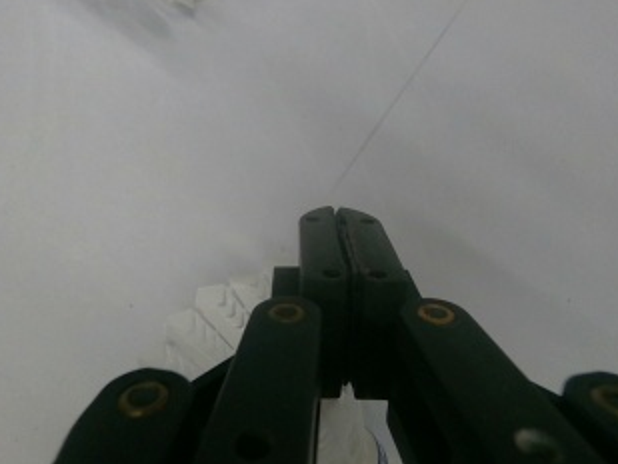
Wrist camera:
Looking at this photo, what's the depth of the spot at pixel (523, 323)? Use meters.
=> 0.151
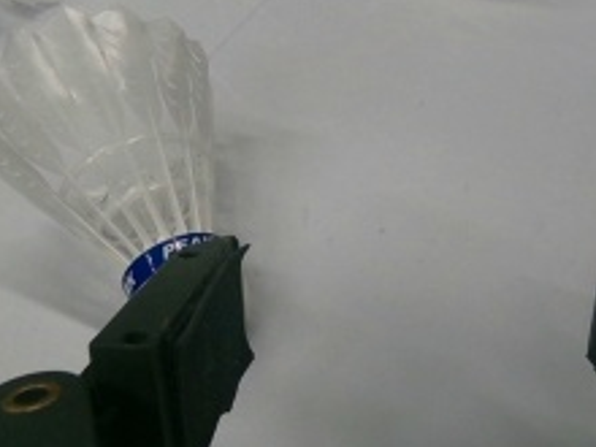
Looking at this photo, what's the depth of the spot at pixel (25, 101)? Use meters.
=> 0.142
